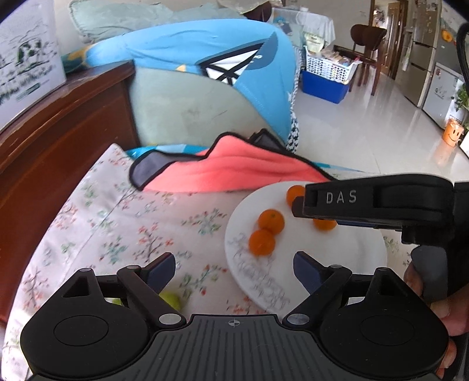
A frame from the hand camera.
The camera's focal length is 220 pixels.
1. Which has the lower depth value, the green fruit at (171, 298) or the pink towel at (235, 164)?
It looks like the green fruit is nearer.
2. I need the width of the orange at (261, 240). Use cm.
That'd be about 2.9 cm.
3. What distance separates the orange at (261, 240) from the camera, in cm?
It's roughly 23.3 cm from the lens.
